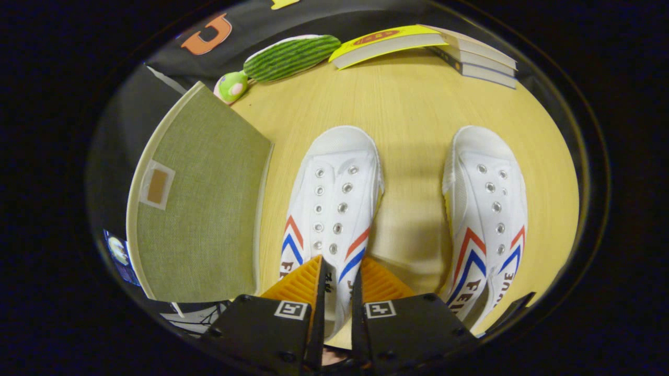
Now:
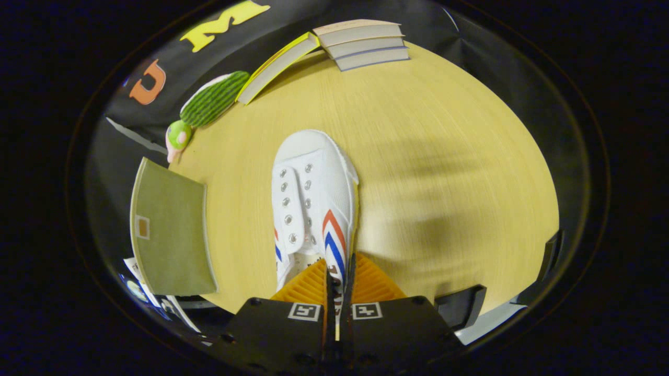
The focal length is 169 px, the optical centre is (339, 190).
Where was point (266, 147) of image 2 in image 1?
[392, 120]
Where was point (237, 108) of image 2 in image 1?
[324, 70]
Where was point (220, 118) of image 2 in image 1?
[297, 75]
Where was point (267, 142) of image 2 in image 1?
[392, 115]
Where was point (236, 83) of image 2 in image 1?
[327, 45]
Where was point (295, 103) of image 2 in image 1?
[419, 85]
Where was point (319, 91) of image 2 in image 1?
[443, 84]
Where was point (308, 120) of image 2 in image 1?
[444, 110]
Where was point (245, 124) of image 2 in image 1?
[346, 87]
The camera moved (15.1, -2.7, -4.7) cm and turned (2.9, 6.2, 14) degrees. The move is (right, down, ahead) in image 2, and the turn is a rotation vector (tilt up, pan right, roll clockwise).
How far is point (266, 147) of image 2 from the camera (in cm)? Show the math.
In image 1: (392, 120)
Lens distortion: too large to triangulate
Estimated depth ≈ 26.7 cm
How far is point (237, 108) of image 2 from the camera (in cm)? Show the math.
In image 1: (324, 70)
Lens distortion: too large to triangulate
Estimated depth ≈ 36.7 cm
